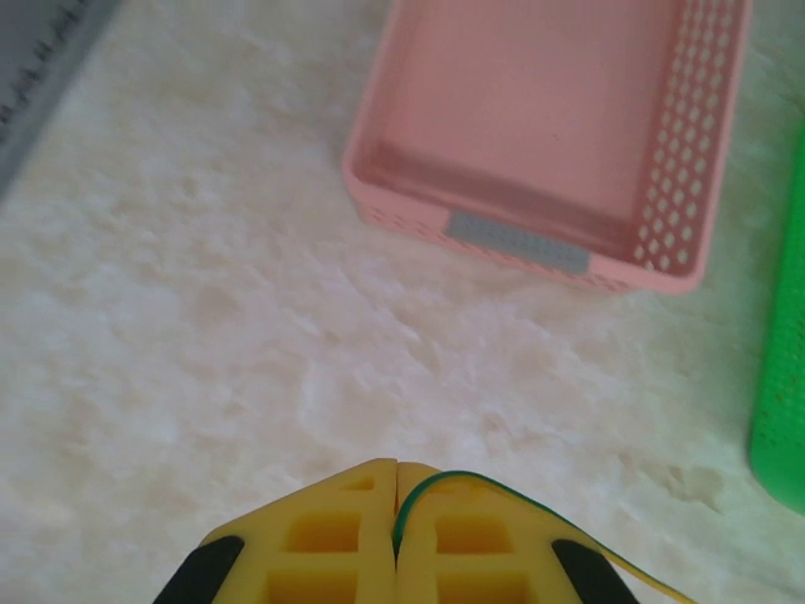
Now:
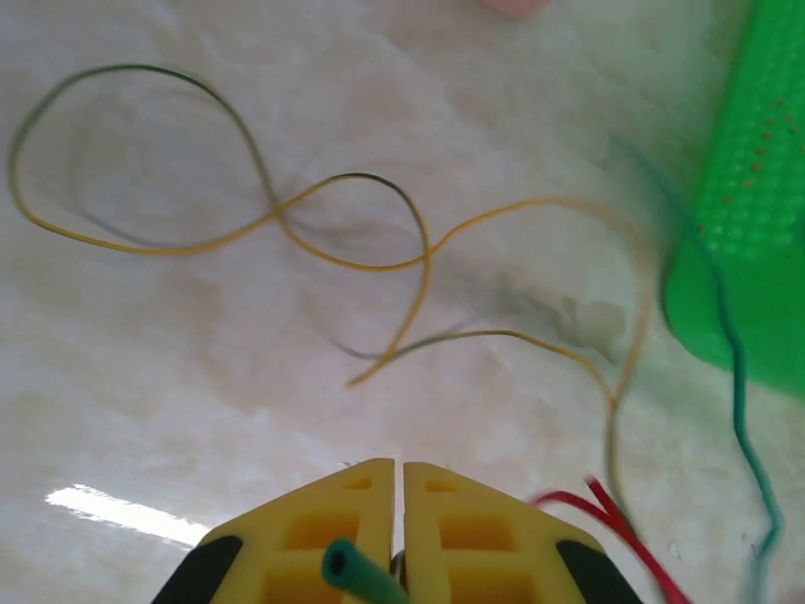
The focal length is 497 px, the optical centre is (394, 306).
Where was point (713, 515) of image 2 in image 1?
out of view
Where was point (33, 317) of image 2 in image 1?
hidden
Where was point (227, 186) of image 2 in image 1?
[452, 423]
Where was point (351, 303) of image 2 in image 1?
[528, 484]
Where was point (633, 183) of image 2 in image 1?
[710, 380]
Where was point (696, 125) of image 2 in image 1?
[753, 332]
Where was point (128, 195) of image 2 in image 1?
[402, 434]
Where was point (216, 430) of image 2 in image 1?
hidden
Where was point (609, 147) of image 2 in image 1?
[688, 360]
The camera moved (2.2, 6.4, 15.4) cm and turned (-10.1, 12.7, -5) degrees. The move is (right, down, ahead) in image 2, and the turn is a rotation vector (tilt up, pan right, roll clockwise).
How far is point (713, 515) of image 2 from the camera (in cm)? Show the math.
In image 1: out of view, so can't triangulate
Depth ≈ 26.2 cm
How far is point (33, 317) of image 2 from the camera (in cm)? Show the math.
In image 1: hidden, so can't triangulate
Depth ≈ 16.8 cm
